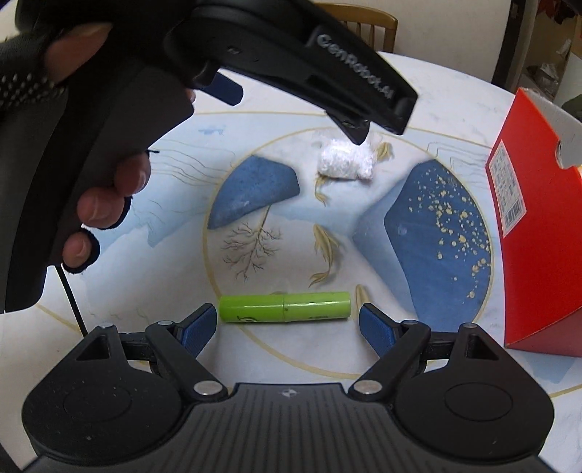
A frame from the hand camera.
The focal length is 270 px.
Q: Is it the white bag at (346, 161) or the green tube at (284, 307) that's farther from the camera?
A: The white bag.
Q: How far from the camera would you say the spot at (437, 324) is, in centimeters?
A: 16.1 centimeters.
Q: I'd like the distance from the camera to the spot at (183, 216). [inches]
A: 8.8 inches.
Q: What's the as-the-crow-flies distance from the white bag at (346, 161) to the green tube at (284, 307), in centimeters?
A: 13.6 centimeters.
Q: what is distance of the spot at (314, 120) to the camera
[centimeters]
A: 29.0 centimeters.
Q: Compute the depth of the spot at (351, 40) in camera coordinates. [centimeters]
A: 6.5 centimeters.
